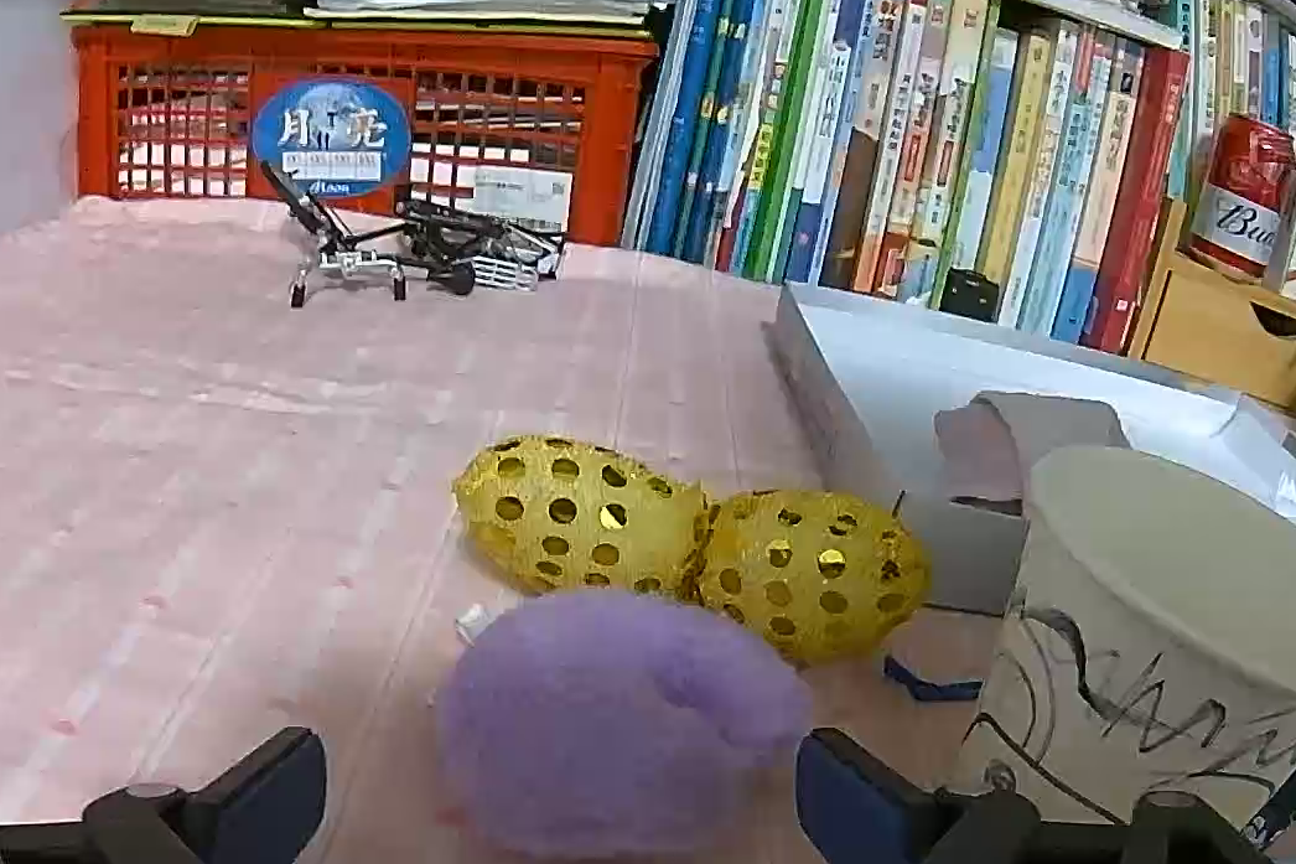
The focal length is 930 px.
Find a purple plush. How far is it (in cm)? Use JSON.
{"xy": [606, 723], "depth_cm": 16.4}
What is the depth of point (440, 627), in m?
0.232
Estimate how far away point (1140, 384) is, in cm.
44.7
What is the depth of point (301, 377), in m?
0.349
